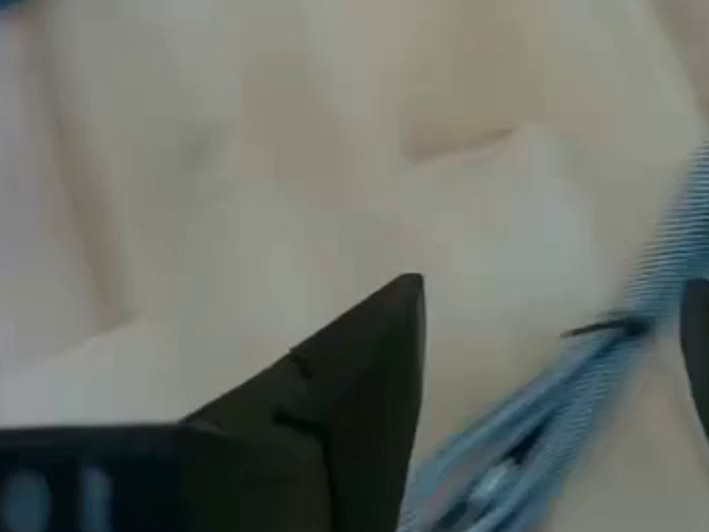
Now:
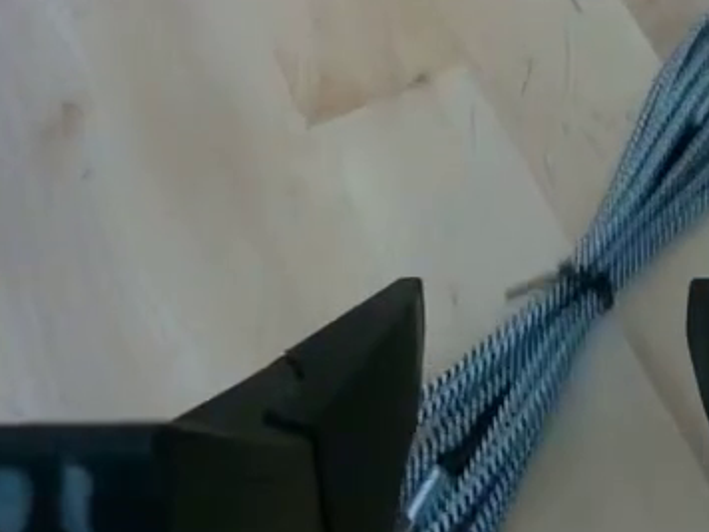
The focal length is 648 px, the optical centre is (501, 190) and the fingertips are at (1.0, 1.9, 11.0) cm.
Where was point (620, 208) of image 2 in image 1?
[659, 265]
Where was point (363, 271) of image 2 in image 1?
[445, 303]
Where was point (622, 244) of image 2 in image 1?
[659, 297]
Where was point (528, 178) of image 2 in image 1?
[586, 232]
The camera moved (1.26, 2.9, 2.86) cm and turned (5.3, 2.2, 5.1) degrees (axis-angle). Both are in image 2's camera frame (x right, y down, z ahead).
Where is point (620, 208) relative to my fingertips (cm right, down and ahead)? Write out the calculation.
Same point in image 1: (659, 265)
Lens distortion: small
With the camera's turn undone = (659, 265) rotated by (-5.3, -2.2, -5.1) degrees = (644, 312)
Disparity in y = 312 − 208 = 104 px
Pixels from centre = 312 − 190 = 122 px
Depth = (focal length × move down − pixels from centre × move ahead) / disparity = (648 × 2.9 − 122 × 2.86) / 104 = (1879.2 − 348.92) / 104 = 1530.28 / 104 = 14.7 cm
Right of the camera = (x − centre x) × depth / focal length = (620 − 501) × 14.7 / 648 = 2.7 cm
Down from the camera = (y − centre y) × depth / focal length = (208 − 190) × 14.7 / 648 = 0.4 cm
From the fingertips = (right, down, depth) − fingertips = (2.7, 0.4, 14.7) − (1.0, 1.9, 11.0) = (1.7, -1.5, 3.7) cm
Would the fingertips close on that exact spot? no
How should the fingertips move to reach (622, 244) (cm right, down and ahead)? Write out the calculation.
Same point in image 1: (659, 297)
Lens distortion: small
With the camera's turn undone = (659, 297) rotated by (-5.3, -2.2, -5.1) degrees = (647, 345)
Disparity in y = 345 − 244 = 101 px
Pixels from centre = 345 − 190 = 155 px
Depth = (focal length × move down − pixels from centre × move ahead) / disparity = (648 × 2.9 − 155 × 2.86) / 101 = (1879.2 − 443.3) / 101 = 1435.9 / 101 = 14.2 cm
Right of the camera = (x − centre x) × depth / focal length = (622 − 501) × 14.2 / 648 = 2.7 cm
Down from the camera = (y − centre y) × depth / focal length = (244 − 190) × 14.2 / 648 = 1.2 cm
From the fingertips = (right, down, depth) − fingertips = (2.7, 1.2, 14.2) − (1.0, 1.9, 11.0) = (1.7, -0.7, 3.2) cm
Would the fingertips close on that exact spot? no
